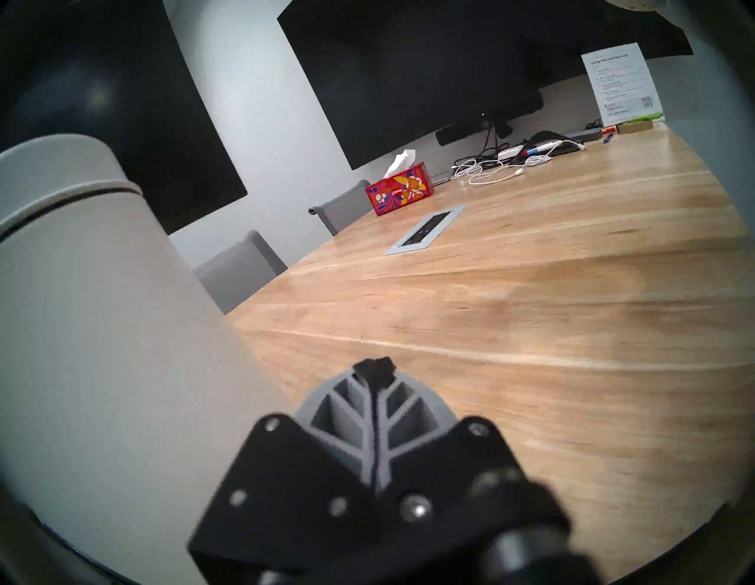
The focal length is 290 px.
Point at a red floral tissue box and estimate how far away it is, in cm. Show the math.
Position in the image: (410, 185)
Opposite edges: (371, 202), (427, 178)
Apparent span = sqrt((427 - 371)**2 + (202 - 178)**2) = 61 px
Physical span ~ 23.1 cm
Distance = focal length * physical span / apparent span = 290 * 23.1 / 61 = 109.8 cm
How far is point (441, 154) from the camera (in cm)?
139.3
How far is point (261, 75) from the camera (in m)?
1.745
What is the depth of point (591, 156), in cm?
63.7
